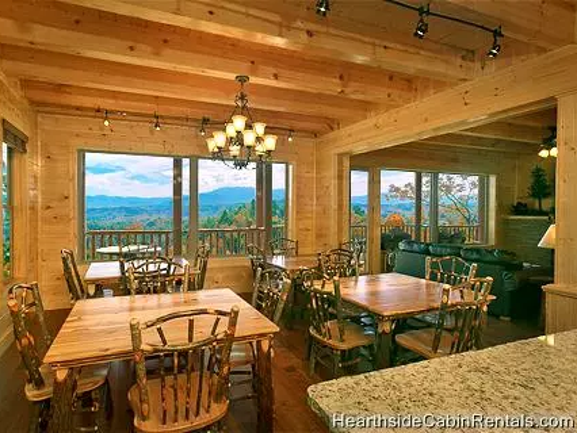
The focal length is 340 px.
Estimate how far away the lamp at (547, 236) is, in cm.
367.6
